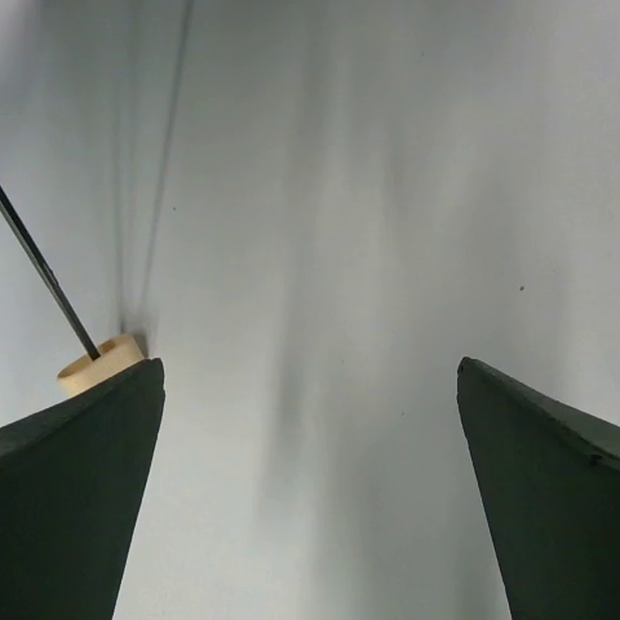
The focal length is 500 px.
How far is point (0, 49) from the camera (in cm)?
59.8
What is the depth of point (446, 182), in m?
0.30
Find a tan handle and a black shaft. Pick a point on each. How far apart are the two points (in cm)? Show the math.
Tan handle: pixel (119, 351), depth ≈ 32.4 cm
Black shaft: pixel (13, 218), depth ≈ 29.8 cm
Gap in the image plane ≈ 9.8 cm
Depth gap = 32.4 - 29.8 = 2.6 cm
Distance = sqrt(gap in the image plane^2 + depth gap^2) = sqrt(9.8^2 + 2.6^2) = 10.1 cm
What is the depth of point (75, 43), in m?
0.53
